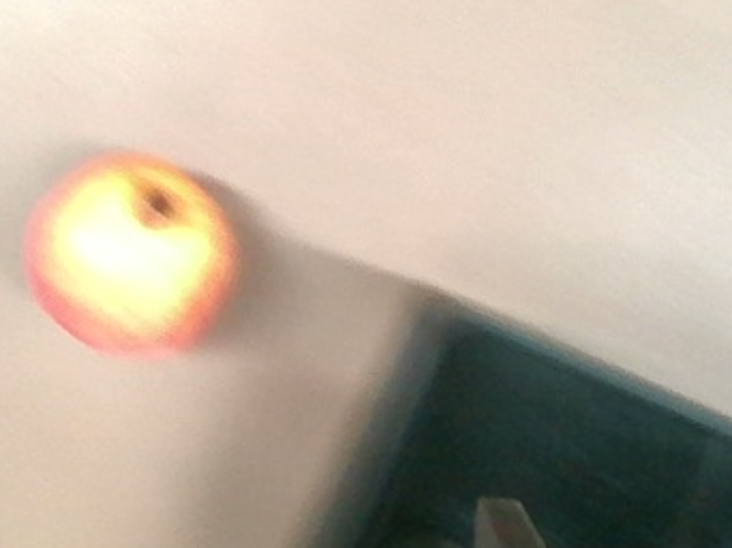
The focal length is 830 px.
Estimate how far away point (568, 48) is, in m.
0.353
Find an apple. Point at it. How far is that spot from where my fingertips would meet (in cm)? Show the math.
Where the fingertips would meet: at (230, 543), depth ≈ 16.4 cm
Apple: at (131, 251), depth ≈ 30.2 cm
Forward = object depth - fingertip depth = 30.2 - 16.4 = 13.8 cm
Right of the fingertips ≈ -4.5 cm
Down from the fingertips ≈ -5.4 cm
Total distance = sqrt(forward^2 + right^2 + down^2) = sqrt(13.8^2 + (-4.5)^2 + (-5.4)^2) = 15.5 cm
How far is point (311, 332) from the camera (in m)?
0.373
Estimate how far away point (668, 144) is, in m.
0.354
